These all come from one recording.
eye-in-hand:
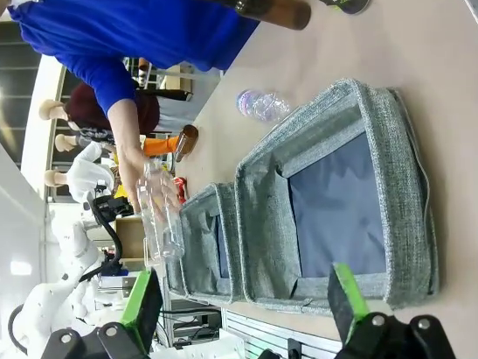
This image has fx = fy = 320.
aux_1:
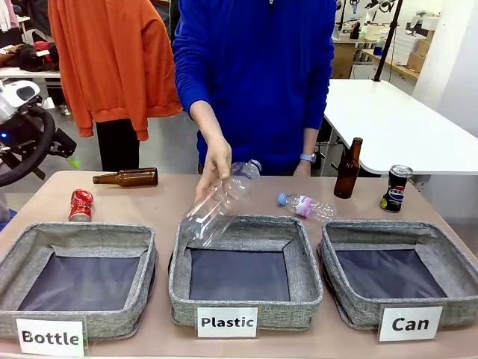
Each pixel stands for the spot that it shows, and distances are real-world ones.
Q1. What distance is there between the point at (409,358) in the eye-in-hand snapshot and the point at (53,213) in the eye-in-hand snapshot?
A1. About 640.2 cm, straight-line.

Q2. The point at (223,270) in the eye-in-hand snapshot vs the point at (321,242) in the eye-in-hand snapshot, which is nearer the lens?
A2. Pretty sure it's the point at (321,242) in the eye-in-hand snapshot.

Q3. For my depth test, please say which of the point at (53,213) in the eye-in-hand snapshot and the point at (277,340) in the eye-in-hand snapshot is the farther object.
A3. The point at (53,213) in the eye-in-hand snapshot, by depth.

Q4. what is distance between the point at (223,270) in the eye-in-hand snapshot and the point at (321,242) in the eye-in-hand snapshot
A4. They're about 37.4 cm apart.

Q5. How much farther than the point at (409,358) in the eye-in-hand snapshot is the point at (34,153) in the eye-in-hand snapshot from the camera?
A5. Depth difference is 480.8 cm.

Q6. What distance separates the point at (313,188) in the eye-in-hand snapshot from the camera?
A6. The point at (313,188) in the eye-in-hand snapshot sits about 43.7 cm away.

